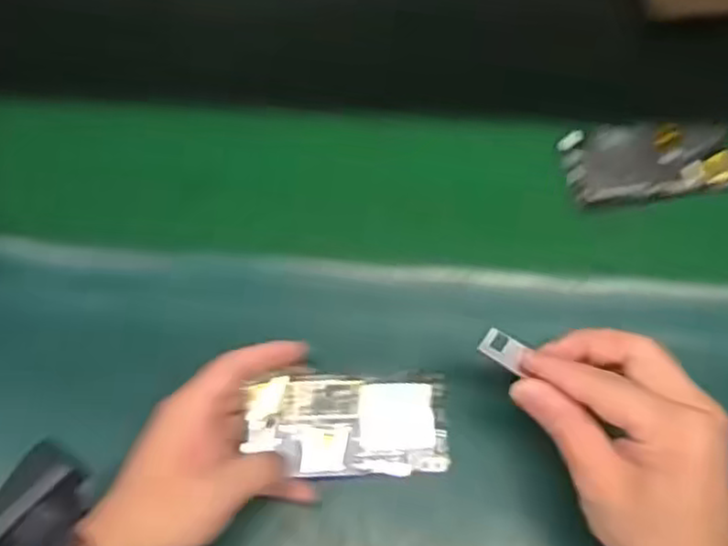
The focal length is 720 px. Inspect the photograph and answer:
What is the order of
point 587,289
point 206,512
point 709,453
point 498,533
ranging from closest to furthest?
point 709,453, point 206,512, point 498,533, point 587,289

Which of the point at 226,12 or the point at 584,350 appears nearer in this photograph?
the point at 584,350

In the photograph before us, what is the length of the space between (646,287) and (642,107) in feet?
0.680

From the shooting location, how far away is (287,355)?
0.448 meters

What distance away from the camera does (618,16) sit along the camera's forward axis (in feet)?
2.033

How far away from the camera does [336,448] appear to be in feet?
1.467

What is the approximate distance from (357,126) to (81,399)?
338 millimetres

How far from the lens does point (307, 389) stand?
1.479 ft

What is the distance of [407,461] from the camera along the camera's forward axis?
0.455 m

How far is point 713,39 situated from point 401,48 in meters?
0.259

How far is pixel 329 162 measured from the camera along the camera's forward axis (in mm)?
671

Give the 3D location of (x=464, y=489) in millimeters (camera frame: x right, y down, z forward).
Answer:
(63, 135, 452)

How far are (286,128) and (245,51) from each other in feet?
0.256

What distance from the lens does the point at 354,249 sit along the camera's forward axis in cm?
68.9

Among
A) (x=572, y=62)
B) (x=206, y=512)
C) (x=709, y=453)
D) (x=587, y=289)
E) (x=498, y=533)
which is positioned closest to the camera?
(x=709, y=453)

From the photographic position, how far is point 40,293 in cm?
51.5

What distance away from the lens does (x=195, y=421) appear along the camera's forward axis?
1.329 feet

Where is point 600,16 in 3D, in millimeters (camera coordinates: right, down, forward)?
(204, -222, 624)

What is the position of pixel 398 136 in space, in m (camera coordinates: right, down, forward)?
(0.032, -0.128, 0.675)

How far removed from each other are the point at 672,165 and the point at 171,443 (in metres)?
0.415

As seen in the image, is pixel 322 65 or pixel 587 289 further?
pixel 322 65

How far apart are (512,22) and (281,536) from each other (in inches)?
18.61

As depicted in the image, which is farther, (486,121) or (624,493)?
(486,121)
